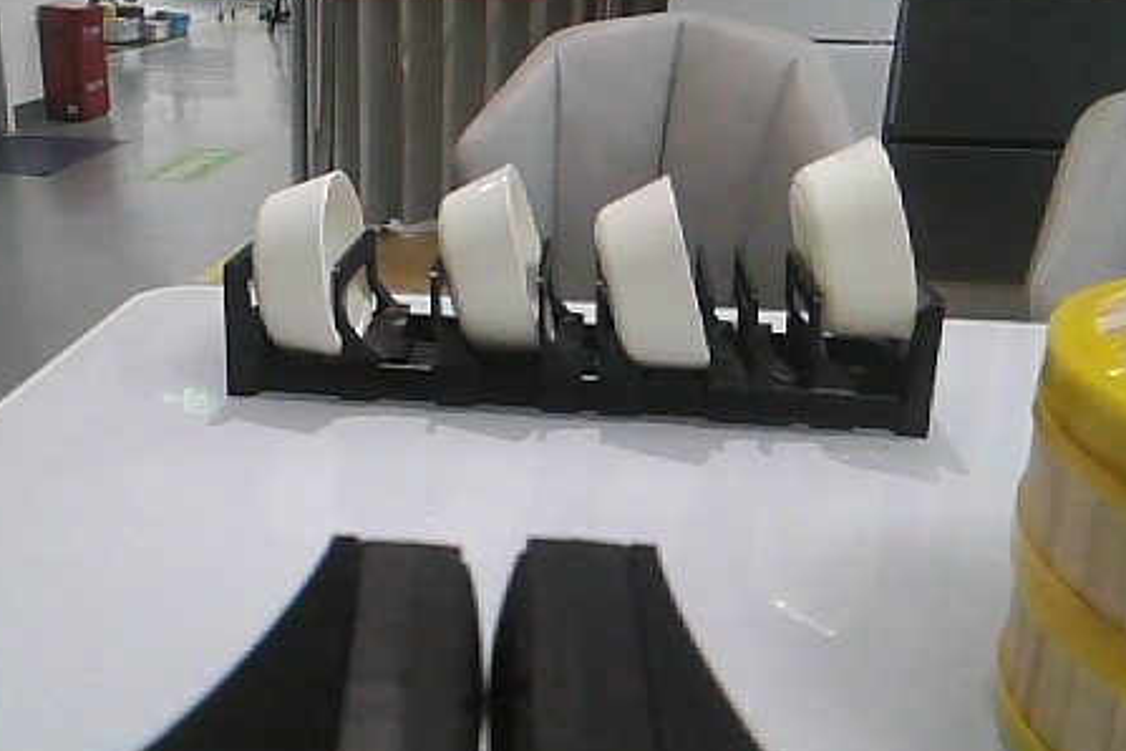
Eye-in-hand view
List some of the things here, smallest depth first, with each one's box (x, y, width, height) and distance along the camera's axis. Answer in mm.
white cup: [791, 136, 126, 204]; 680 mm
white cup: [594, 176, 116, 192]; 682 mm
white cup: [438, 164, 104, 189]; 703 mm
white cup: [252, 171, 123, 184]; 707 mm
black rack: [224, 229, 721, 207]; 722 mm
beige chair: [456, 13, 398, 289]; 1529 mm

